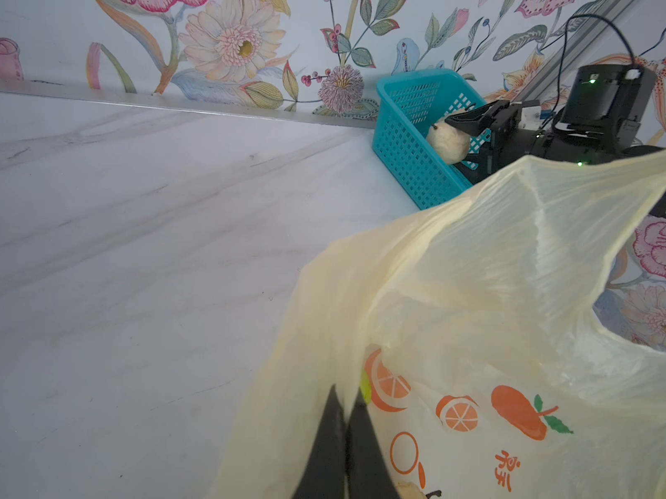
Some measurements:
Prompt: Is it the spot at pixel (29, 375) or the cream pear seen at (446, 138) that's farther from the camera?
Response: The cream pear seen at (446, 138) is the farther one.

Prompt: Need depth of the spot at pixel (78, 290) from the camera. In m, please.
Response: Around 0.267 m.

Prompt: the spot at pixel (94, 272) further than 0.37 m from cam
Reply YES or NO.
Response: NO

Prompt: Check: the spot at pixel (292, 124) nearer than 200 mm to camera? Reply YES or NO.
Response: NO

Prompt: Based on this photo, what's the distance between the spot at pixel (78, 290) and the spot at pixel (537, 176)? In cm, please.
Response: About 35.9 cm apart.

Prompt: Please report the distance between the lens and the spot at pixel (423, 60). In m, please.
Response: I'd say 0.515 m.

